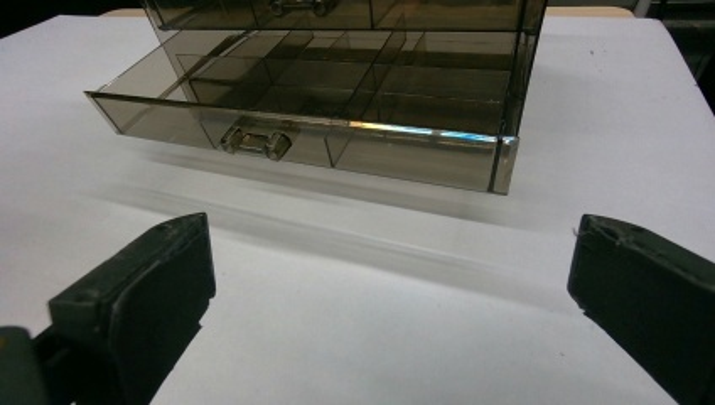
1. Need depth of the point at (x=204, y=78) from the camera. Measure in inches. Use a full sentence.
In camera coordinates, the point at (x=204, y=78) has a depth of 10 inches.
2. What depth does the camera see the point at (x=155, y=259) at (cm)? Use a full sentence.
The depth of the point at (x=155, y=259) is 7 centimetres.
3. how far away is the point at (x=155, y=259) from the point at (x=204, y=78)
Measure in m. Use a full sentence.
The point at (x=155, y=259) lies at a distance from the point at (x=204, y=78) of about 0.23 metres.
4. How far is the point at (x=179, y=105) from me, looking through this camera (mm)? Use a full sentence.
The point at (x=179, y=105) is at a depth of 191 millimetres.
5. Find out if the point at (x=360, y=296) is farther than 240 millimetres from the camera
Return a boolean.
false
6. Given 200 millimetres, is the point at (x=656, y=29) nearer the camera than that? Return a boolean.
false
